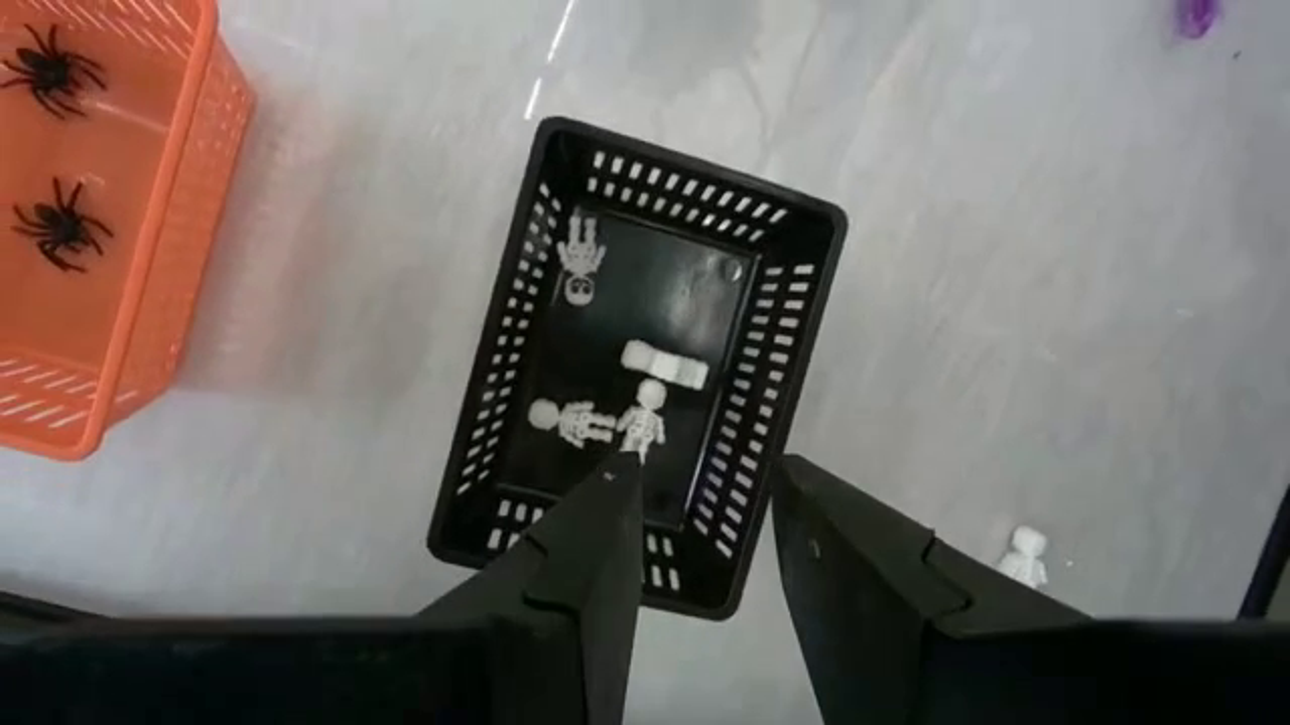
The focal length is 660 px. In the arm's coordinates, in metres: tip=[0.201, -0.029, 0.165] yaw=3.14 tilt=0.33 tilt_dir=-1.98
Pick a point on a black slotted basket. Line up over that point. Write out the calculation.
Black slotted basket: at (688, 214)
Going straight down, the gripper lands at: (624, 398)
Gap right in the image ≈ 0.026 m
Gap up in the image ≈ 0.074 m
Image right, in the arm's axes = (cos(yaw), sin(yaw)) = (cos(3.14), sin(3.14)) = (-1.000, 0.002)
Image up, in the arm's axes = (-sin(yaw), cos(yaw)) = (-0.002, -1.000)
Move = gap right · image right + gap up · image up = 0.026 · (-1.000, 0.002) + 0.074 · (-0.002, -1.000) = (-0.026, -0.074) m
Target = tip + move = (0.201, -0.029) + (-0.026, -0.074) = (0.175, -0.103) m
Length of the move = √((-0.026)² + (-0.074)²) = 0.078 m
Already lined up (within 0.02 m)? 0.078 ≥ 0.02, so no
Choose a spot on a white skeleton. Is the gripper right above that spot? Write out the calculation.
White skeleton: at (585, 425)
Going straight down, the gripper lands at: (624, 398)
Gap right in the image ≈ -0.016 m
Gap up in the image ≈ -0.010 m
Image right, in the arm's axes = (cos(yaw), sin(yaw)) = (cos(3.14), sin(3.14)) = (-1.000, 0.002)
Image up, in the arm's axes = (-sin(yaw), cos(yaw)) = (-0.002, -1.000)
Move = gap right · image right + gap up · image up = -0.016 · (-1.000, 0.002) + (-0.010) · (-0.002, -1.000) = (0.016, 0.010) m
Target = tip + move = (0.201, -0.029) + (0.016, 0.010) = (0.217, -0.019) m
Length of the move = √(0.016² + 0.010²) = 0.019 m
Lined up (within 0.02 m)? 0.019 < 0.02, so yes
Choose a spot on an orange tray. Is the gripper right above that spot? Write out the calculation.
Orange tray: at (95, 321)
Going straight down, the gripper lands at: (624, 398)
Gap right in the image ≈ -0.202 m
Gap up in the image ≈ 0.033 m
Image right, in the arm's axes = (cos(yaw), sin(yaw)) = (cos(3.14), sin(3.14)) = (-1.000, 0.002)
Image up, in the arm's axes = (-sin(yaw), cos(yaw)) = (-0.002, -1.000)
Move = gap right · image right + gap up · image up = -0.202 · (-1.000, 0.002) + 0.033 · (-0.002, -1.000) = (0.202, -0.033) m
Target = tip + move = (0.201, -0.029) + (0.202, -0.033) = (0.403, -0.062) m
Length of the move = √(0.202² + (-0.033)²) = 0.205 m
Lined up (within 0.02 m)? 0.205 ≥ 0.02, so no
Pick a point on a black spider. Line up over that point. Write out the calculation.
Black spider: at (51, 67)
Going straight down, the gripper lands at: (624, 398)
Gap right in the image ≈ -0.208 m
Gap up in the image ≈ 0.125 m
Image right, in the arm's axes = (cos(yaw), sin(yaw)) = (cos(3.14), sin(3.14)) = (-1.000, 0.002)
Image up, in the arm's axes = (-sin(yaw), cos(yaw)) = (-0.002, -1.000)
Move = gap right · image right + gap up · image up = -0.208 · (-1.000, 0.002) + 0.125 · (-0.002, -1.000) = (0.208, -0.125) m
Target = tip + move = (0.201, -0.029) + (0.208, -0.125) = (0.409, -0.154) m
Length of the move = √(0.208² + (-0.125)²) = 0.243 m
Already lined up (within 0.02 m)? 0.243 ≥ 0.02, so no
